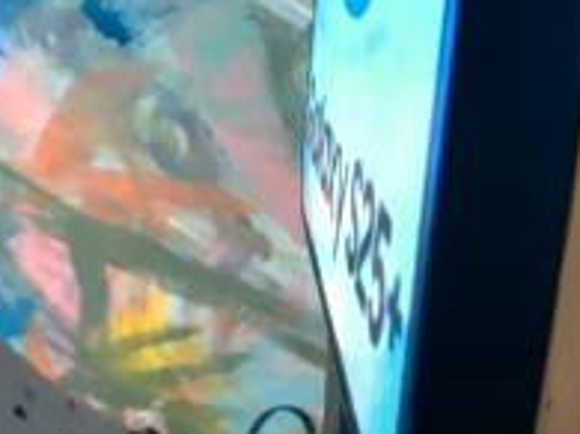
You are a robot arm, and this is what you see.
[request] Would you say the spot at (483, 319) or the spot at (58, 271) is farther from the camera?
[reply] the spot at (58, 271)
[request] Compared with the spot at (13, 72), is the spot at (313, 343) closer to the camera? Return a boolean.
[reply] false
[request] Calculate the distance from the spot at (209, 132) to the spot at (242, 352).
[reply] 0.39 m
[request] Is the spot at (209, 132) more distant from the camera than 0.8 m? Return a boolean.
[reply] true
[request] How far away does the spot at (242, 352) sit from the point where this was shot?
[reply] 1.37 m
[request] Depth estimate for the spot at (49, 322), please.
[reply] 1.42 m
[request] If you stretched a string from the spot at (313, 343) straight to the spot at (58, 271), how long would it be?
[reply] 0.36 m
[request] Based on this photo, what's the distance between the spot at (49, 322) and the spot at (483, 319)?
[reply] 1.42 m
